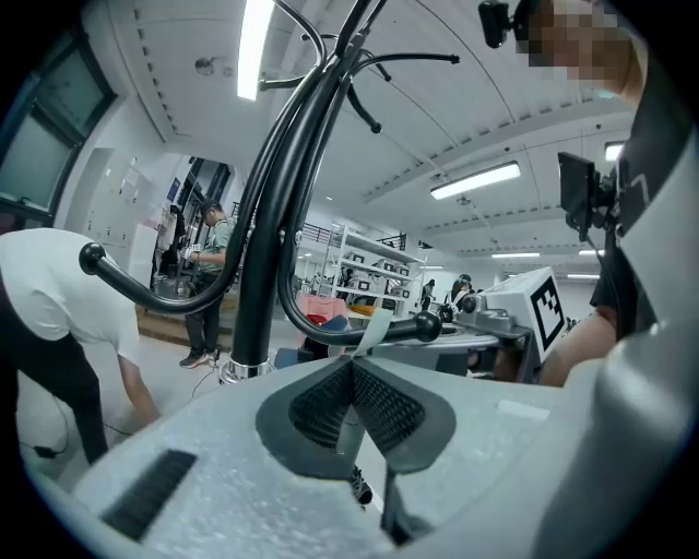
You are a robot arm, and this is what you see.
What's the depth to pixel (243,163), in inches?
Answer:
81.8
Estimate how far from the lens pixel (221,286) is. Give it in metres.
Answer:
0.113
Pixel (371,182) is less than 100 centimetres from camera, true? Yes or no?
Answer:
No
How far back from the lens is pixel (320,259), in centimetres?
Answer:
797.6
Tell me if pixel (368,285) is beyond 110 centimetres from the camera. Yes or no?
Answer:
Yes
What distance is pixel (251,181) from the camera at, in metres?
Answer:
0.120
